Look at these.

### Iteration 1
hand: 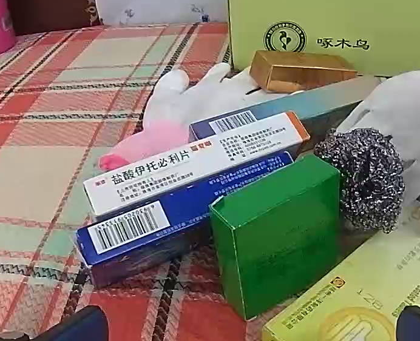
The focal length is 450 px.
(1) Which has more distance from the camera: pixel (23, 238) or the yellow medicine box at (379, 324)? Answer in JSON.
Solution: {"answer": "pixel (23, 238)"}
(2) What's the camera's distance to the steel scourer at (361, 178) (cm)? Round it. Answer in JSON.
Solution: {"answer_cm": 20}
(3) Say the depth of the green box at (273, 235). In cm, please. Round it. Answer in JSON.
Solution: {"answer_cm": 19}
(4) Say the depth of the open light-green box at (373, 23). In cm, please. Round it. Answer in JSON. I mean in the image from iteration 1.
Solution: {"answer_cm": 35}

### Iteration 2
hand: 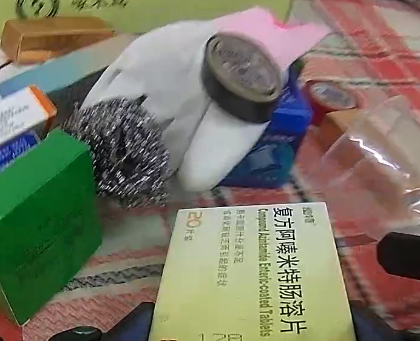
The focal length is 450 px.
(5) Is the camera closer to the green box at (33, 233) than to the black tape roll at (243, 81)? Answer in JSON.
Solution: {"answer": true}
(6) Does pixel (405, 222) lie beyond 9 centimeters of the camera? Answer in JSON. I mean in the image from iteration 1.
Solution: {"answer": true}
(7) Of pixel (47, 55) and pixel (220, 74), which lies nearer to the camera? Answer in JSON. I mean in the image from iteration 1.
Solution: {"answer": "pixel (220, 74)"}
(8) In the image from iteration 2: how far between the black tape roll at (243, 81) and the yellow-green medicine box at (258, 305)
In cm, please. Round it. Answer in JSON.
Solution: {"answer_cm": 11}
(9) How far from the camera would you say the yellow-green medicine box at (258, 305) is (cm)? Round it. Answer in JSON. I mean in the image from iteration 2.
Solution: {"answer_cm": 14}
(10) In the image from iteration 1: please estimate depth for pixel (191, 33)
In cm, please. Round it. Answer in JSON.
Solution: {"answer_cm": 49}
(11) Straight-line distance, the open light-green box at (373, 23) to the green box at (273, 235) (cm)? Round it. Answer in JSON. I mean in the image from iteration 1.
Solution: {"answer_cm": 25}
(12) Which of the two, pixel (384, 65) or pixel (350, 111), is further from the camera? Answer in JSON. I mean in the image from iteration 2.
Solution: {"answer": "pixel (384, 65)"}
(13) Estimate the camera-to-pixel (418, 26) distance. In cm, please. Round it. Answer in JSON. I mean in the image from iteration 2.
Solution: {"answer_cm": 53}
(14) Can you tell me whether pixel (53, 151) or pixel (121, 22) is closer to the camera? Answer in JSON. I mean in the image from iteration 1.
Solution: {"answer": "pixel (53, 151)"}
